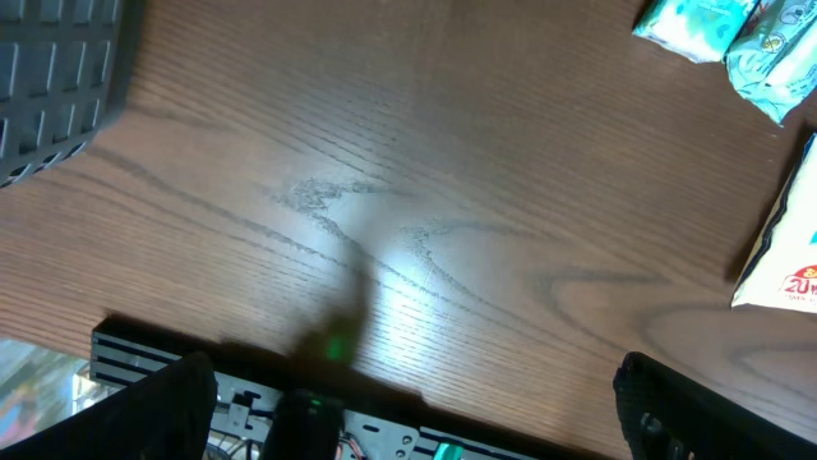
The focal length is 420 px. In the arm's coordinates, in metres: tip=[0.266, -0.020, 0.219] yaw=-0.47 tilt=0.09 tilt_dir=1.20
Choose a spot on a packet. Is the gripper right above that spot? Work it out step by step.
Packet: at (779, 279)
Where the gripper would land: (414, 164)
Gap right in the image ≈ 0.297 m
Gap up in the image ≈ -0.088 m
Image right, in the arm's axes = (cos(yaw), sin(yaw)) = (cos(-0.47), sin(-0.47)) = (0.892, -0.453)
Image up, in the arm's axes = (-sin(yaw), cos(yaw)) = (0.453, 0.892)
Move = gap right * image right + gap up * image up = 0.297 * (0.892, -0.453) + (-0.088) * (0.453, 0.892) = (0.225, -0.213) m
Goal = tip + move = (0.266, -0.020) + (0.225, -0.213) = (0.491, -0.233) m
Distance to move = sqrt(0.225^2 + (-0.213)^2) = 0.310 m
Lined up (within 0.02 m)? 0.310 >= 0.02, so no
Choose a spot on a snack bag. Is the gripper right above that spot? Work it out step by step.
Snack bag: at (693, 26)
Where the gripper would land: (414, 164)
Gap right in the image ≈ 0.165 m
Gap up in the image ≈ 0.093 m
Image right, in the arm's axes = (cos(yaw), sin(yaw)) = (cos(-0.47), sin(-0.47)) = (0.892, -0.453)
Image up, in the arm's axes = (-sin(yaw), cos(yaw)) = (0.453, 0.892)
Move = gap right * image right + gap up * image up = 0.165 * (0.892, -0.453) + 0.093 * (0.453, 0.892) = (0.189, 0.008) m
Goal = tip + move = (0.266, -0.020) + (0.189, 0.008) = (0.455, -0.012) m
Distance to move = sqrt(0.189^2 + 0.008^2) = 0.189 m
Lined up (within 0.02 m)? 0.189 >= 0.02, so no
